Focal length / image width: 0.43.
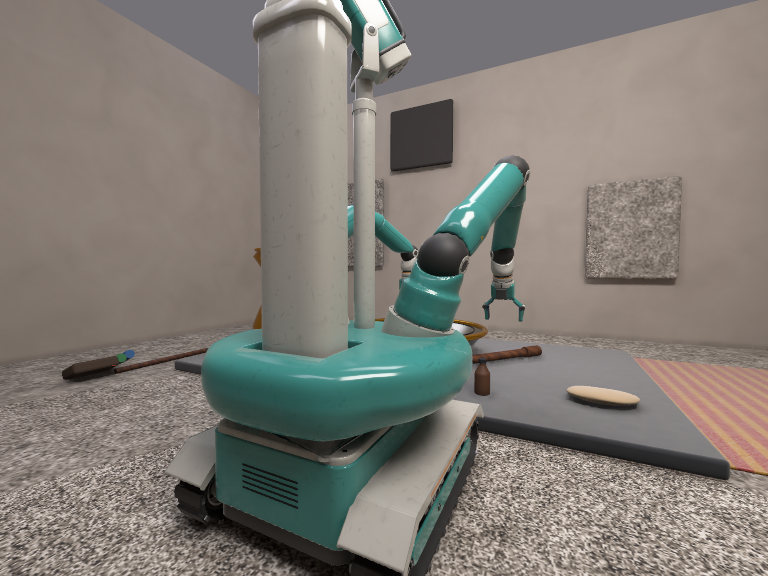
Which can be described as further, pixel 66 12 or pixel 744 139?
pixel 744 139

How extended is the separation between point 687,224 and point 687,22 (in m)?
1.348

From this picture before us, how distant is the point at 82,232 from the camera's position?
2.123 meters

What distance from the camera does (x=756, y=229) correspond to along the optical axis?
2200mm

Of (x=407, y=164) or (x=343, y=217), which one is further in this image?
(x=407, y=164)

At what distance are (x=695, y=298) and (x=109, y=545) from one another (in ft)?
10.376

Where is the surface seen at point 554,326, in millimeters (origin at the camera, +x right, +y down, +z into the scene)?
(1357, 306, 2737)

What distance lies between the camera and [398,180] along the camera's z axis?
328.0 centimetres

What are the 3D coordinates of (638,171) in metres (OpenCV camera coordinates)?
(1.818, -0.832, 2.458)

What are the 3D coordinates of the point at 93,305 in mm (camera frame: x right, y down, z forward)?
(-1842, 111, 2182)

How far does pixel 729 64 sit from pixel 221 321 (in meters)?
4.134

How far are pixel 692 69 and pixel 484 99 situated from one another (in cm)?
136.4

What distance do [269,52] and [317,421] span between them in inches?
23.82

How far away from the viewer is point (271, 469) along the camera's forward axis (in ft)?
1.849

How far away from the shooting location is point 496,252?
1.083 m

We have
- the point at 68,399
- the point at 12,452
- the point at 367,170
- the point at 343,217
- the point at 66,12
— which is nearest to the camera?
the point at 343,217

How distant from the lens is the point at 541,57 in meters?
2.701

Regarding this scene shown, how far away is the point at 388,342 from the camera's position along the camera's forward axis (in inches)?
26.00

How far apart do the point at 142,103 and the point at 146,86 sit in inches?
5.27

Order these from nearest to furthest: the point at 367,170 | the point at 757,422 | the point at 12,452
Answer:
the point at 367,170 < the point at 12,452 < the point at 757,422

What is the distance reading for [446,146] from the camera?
299.7 cm

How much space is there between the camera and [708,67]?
7.448ft

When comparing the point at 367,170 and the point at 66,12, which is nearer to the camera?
the point at 367,170
